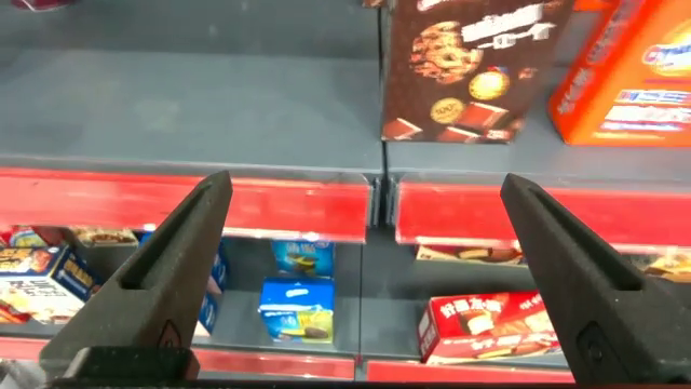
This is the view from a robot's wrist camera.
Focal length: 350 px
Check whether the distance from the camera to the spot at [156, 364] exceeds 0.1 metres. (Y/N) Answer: N
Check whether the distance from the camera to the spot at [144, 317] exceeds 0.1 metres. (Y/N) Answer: N
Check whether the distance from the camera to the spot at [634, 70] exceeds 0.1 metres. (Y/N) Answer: Y
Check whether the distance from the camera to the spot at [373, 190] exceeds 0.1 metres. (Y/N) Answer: Y
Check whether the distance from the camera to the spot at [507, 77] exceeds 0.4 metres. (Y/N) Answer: N
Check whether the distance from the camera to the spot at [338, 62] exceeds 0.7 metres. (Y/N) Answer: N
